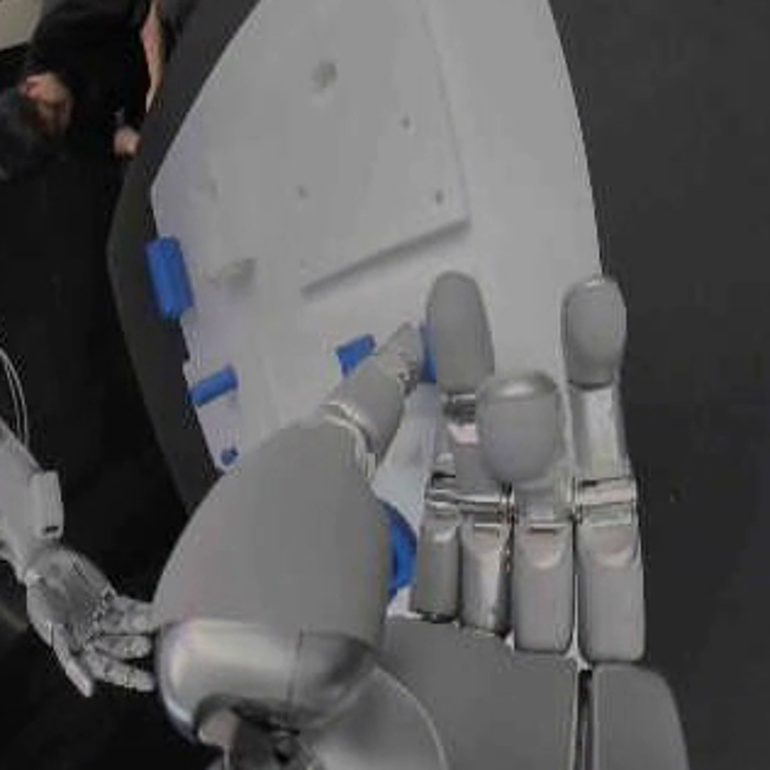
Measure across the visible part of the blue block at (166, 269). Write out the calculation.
Physical size ≈ 6.7 cm
Edge pixels: (159, 238), (179, 319)
Size in the image = √((179 - 159)² + (319 - 238)²) = 83 px
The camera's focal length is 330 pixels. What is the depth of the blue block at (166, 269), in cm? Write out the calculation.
Depth = focal length · physical size / size in the image = 330 · 6.7 / 83 = 26.6 cm
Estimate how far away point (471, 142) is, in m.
0.115
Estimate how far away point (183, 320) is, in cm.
30.8
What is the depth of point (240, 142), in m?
0.177
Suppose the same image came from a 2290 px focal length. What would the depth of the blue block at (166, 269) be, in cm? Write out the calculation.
Depth = focal length · physical size / size in the image = 2290 · 6.7 / 83 = 184.9 cm
